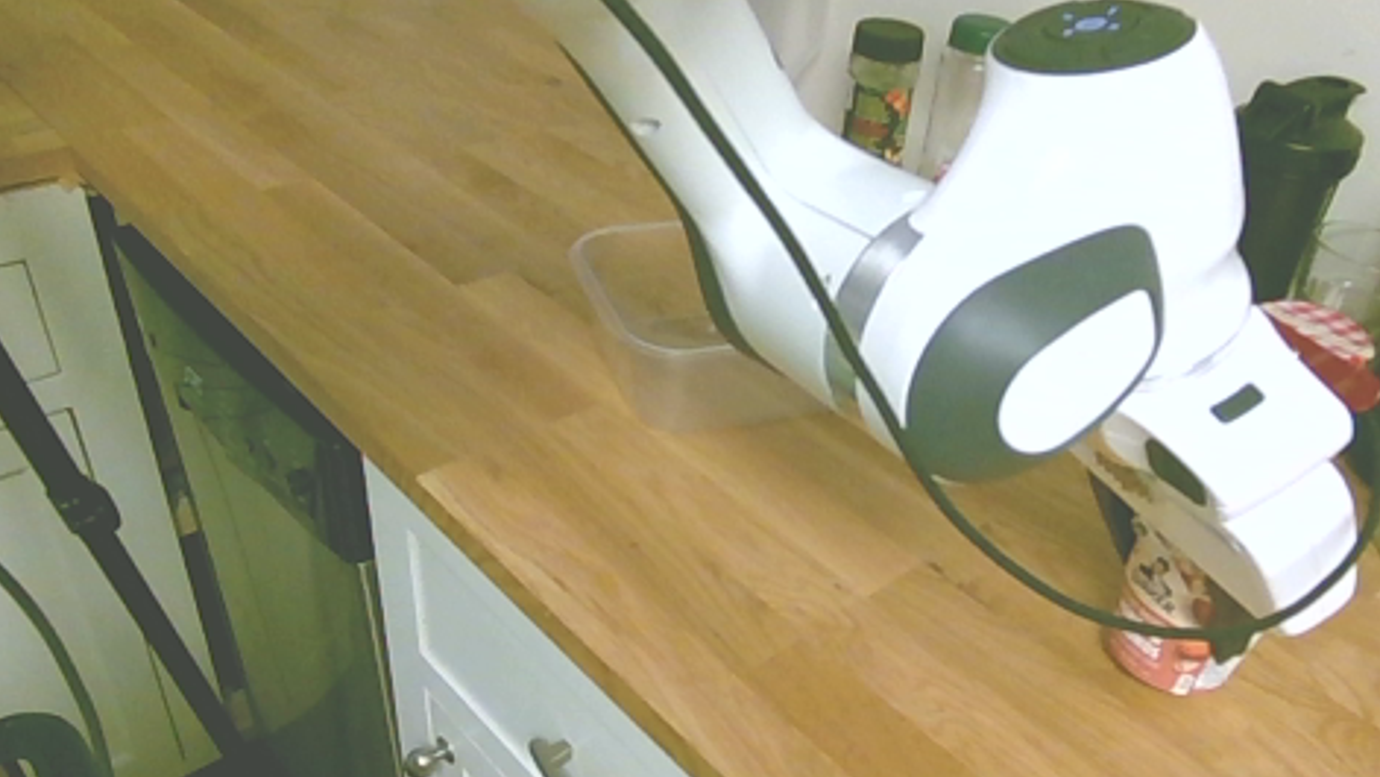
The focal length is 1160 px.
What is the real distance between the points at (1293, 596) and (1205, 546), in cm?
5.2
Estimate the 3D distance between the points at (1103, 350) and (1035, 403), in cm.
2.9
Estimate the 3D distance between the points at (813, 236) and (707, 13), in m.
0.085
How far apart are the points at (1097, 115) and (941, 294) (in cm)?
7.5
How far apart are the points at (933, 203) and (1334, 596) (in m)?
0.237
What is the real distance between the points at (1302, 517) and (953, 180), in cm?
19.3
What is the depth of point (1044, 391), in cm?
39.0
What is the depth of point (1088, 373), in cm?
39.4
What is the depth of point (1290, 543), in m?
0.446
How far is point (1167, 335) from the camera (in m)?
0.434
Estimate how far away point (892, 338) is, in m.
0.382
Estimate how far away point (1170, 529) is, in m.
0.530
